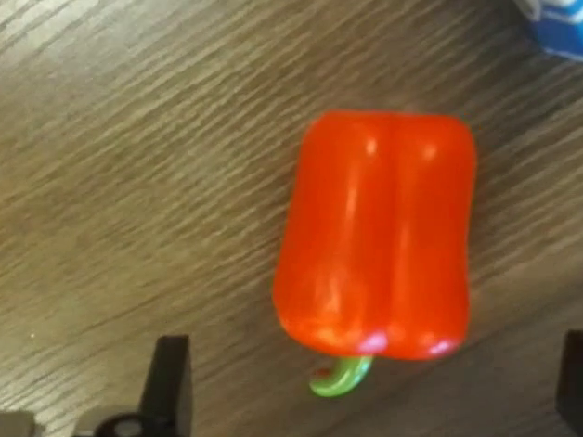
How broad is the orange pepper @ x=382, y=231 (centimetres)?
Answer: 4.7 cm
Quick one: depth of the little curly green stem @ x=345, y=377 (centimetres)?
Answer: 21.1 cm
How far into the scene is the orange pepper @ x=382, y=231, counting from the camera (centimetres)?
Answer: 16.8 cm
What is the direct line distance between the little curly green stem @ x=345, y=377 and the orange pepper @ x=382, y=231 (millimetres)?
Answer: 60 mm
